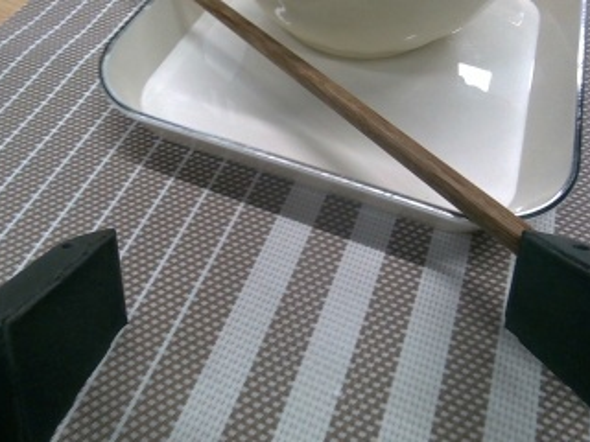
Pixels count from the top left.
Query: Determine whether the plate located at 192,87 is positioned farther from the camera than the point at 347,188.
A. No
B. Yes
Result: B. Yes
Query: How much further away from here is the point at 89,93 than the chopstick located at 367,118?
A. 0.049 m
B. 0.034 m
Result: A. 0.049 m
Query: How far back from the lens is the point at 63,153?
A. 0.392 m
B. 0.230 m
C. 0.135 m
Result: C. 0.135 m
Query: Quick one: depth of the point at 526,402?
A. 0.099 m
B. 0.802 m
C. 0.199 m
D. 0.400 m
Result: A. 0.099 m
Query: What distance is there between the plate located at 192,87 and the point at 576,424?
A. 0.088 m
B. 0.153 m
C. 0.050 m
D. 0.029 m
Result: B. 0.153 m
